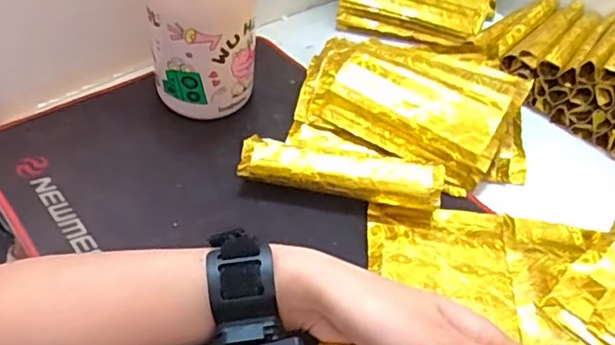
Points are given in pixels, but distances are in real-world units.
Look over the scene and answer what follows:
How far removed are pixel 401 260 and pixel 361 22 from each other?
30.8cm

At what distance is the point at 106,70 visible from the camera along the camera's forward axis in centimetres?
51.4

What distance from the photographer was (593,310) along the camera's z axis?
363mm

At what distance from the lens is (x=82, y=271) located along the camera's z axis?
1.032 feet

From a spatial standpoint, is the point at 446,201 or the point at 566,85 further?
the point at 566,85

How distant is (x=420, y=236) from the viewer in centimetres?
41.7

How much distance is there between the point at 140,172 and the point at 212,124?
0.080 meters

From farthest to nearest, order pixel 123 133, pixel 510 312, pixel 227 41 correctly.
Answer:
pixel 123 133 > pixel 227 41 > pixel 510 312

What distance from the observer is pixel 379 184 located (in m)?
0.415

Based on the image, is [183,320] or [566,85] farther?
[566,85]

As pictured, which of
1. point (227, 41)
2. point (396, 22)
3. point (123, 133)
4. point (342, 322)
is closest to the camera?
point (342, 322)

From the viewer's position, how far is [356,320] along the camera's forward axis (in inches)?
11.53

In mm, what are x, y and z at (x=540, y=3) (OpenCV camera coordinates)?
(247, -179, 602)

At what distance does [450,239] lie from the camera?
1.374ft

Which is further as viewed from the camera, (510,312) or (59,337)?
(510,312)

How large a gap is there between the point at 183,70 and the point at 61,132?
0.120m

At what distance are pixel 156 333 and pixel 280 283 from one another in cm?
7.6

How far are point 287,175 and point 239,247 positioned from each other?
0.402ft

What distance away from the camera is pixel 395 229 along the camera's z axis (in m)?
0.417

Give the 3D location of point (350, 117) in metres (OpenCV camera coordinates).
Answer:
(0.036, -0.046, 0.474)

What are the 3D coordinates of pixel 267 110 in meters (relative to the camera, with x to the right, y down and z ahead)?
(-0.036, -0.057, 0.514)

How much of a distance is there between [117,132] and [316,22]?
0.261 meters

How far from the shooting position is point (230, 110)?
0.489 m
